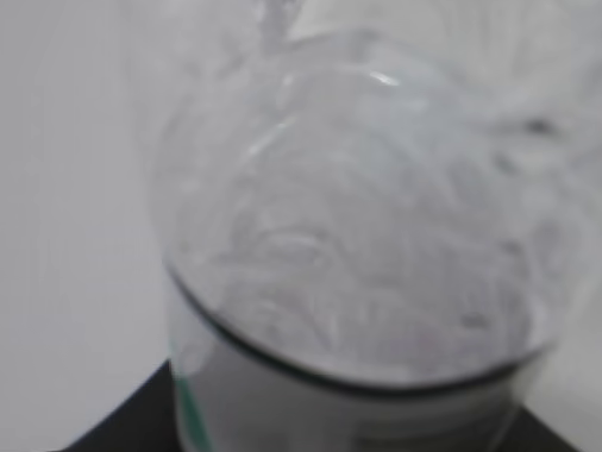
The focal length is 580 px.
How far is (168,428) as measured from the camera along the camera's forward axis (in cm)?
8.1

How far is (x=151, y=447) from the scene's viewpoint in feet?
0.25

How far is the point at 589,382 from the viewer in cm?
23.7

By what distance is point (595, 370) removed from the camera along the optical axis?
9.29 inches

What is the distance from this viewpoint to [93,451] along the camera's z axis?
3.02 inches

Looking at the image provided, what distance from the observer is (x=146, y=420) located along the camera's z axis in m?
0.08
